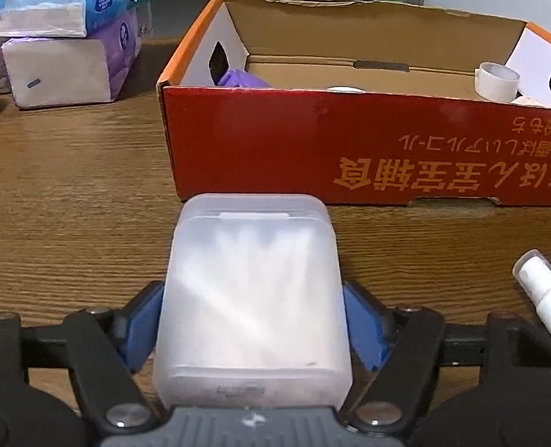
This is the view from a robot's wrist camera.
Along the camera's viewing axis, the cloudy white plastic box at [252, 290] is 13.3cm out.
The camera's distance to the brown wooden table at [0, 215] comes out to 22.3cm.
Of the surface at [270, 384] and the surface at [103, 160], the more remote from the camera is the surface at [103, 160].
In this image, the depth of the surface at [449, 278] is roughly 19.8cm.
